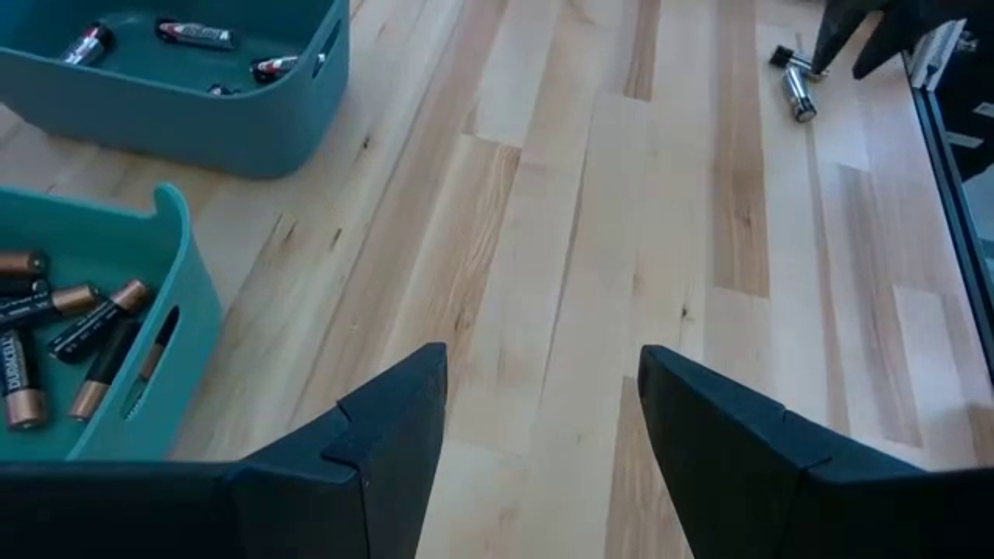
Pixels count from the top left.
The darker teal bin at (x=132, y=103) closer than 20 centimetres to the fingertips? no
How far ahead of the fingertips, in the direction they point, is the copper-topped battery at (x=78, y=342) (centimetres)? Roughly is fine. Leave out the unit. 12
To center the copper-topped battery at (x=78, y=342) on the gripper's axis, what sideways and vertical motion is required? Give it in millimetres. left by 214 / down by 52
